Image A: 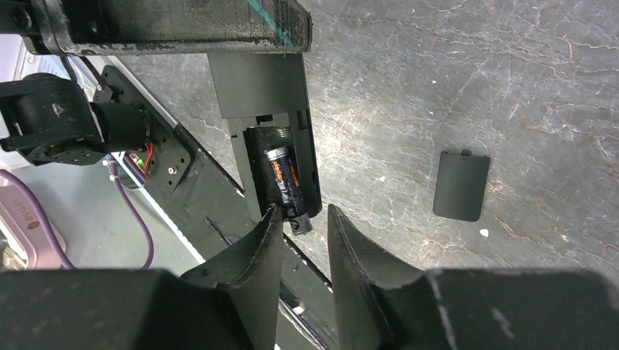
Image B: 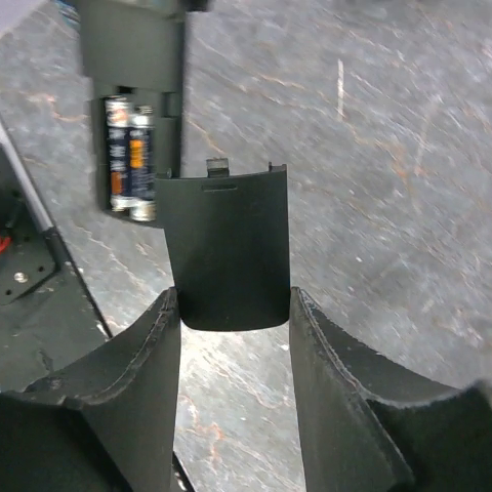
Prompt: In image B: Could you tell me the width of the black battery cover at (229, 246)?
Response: My estimate is 3.6 centimetres.

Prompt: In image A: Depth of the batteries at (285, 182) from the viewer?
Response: Roughly 14.4 centimetres from the viewpoint.

